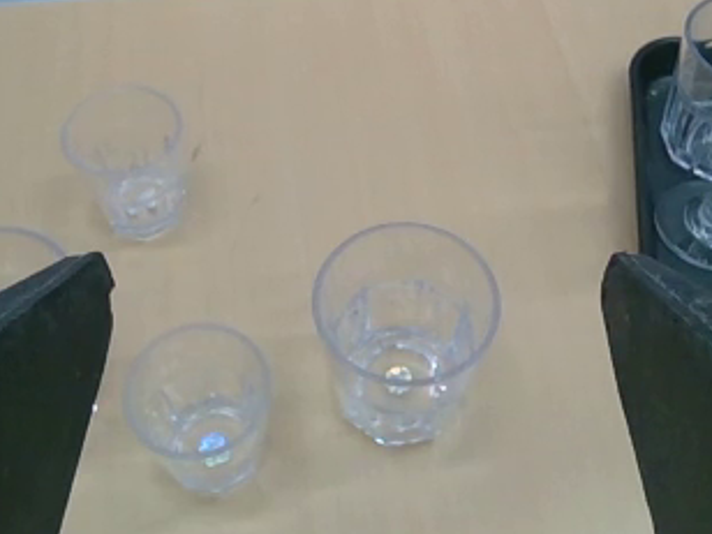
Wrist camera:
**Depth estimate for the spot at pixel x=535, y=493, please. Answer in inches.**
17.7 in

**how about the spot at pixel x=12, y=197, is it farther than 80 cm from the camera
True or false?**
false

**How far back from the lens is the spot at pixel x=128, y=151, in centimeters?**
51.0 cm

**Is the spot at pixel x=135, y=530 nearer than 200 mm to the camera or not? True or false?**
false

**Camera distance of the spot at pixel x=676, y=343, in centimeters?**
11.7 cm

